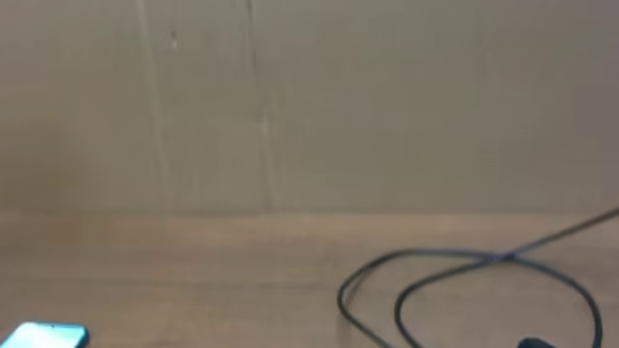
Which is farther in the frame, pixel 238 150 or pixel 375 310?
pixel 238 150

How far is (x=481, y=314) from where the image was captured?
18.71 inches

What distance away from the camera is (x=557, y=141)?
0.61 m

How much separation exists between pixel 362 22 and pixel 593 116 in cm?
26.1

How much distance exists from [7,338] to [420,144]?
1.557ft

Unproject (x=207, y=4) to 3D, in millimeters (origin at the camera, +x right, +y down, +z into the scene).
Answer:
(-120, -198, 610)

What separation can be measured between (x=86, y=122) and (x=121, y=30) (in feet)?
0.45

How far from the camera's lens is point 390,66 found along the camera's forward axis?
0.61 meters

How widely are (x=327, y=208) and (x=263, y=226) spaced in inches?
3.32

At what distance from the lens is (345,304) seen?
1.634 ft

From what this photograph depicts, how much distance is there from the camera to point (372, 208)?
667mm

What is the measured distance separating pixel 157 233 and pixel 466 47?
418 mm

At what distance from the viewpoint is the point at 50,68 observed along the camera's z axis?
66.9 centimetres

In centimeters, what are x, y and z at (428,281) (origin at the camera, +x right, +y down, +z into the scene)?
(11.1, 10.2, 52.5)

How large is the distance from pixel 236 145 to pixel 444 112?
248 mm

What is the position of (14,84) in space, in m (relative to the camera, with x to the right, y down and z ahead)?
(-0.402, -0.122, 0.686)

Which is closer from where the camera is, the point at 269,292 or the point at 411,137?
the point at 269,292

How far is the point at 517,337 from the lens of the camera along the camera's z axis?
1.457ft

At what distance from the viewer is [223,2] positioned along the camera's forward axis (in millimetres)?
607

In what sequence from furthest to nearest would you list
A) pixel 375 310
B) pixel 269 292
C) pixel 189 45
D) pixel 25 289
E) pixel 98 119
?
pixel 98 119 > pixel 189 45 > pixel 25 289 > pixel 269 292 > pixel 375 310

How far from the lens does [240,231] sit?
2.120 feet

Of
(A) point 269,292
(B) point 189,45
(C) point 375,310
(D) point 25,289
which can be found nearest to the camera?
(C) point 375,310
